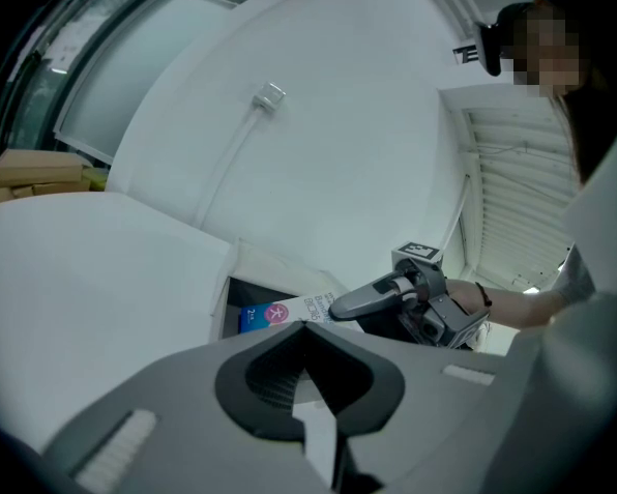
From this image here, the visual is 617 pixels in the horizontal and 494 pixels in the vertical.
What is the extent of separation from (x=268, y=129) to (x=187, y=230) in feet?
1.431

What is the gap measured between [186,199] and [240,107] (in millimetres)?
369

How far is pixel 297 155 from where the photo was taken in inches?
21.22

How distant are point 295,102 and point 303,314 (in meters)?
0.682

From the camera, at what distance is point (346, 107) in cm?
52.6

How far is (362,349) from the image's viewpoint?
7.0 centimetres

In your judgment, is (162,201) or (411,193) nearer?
(162,201)

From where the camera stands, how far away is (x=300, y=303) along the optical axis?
193 millimetres

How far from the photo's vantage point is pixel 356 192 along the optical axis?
69.2 centimetres

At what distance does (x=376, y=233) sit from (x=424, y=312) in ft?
2.419

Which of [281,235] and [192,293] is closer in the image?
[192,293]

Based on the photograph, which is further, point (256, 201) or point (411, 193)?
point (411, 193)

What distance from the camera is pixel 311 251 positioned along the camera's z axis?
27.90 inches

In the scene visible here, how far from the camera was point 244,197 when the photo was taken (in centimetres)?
52.2

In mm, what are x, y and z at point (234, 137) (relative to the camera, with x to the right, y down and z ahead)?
(-248, -373, 431)

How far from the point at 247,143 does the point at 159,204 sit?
14.74 inches

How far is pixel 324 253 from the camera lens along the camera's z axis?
0.742 metres

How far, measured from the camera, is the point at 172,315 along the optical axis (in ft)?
0.643

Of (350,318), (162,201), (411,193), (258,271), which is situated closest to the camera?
(350,318)

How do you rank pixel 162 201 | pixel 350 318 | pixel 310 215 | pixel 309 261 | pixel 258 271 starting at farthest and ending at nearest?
1. pixel 309 261
2. pixel 310 215
3. pixel 162 201
4. pixel 258 271
5. pixel 350 318

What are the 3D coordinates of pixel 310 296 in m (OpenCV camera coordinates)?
(0.002, 0.066, 0.203)

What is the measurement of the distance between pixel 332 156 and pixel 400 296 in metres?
0.599

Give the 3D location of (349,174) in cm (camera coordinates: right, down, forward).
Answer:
(18.3, -32.1, 64.6)
